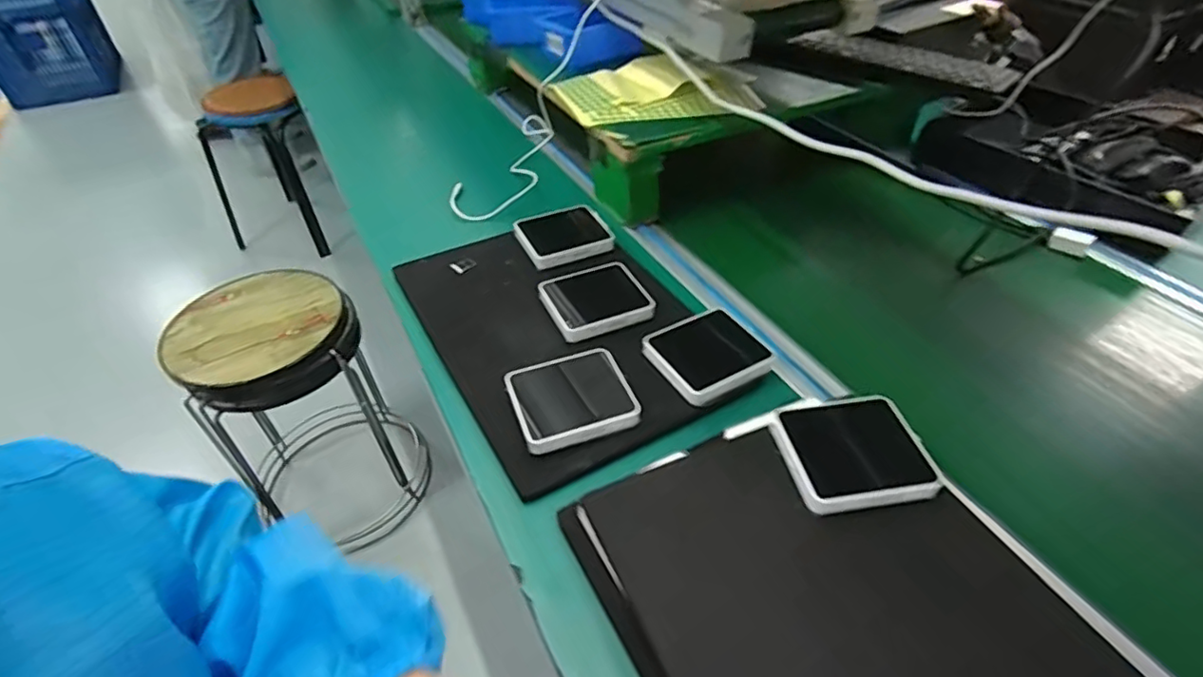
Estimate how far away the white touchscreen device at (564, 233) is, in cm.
70.5
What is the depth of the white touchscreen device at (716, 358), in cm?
56.1
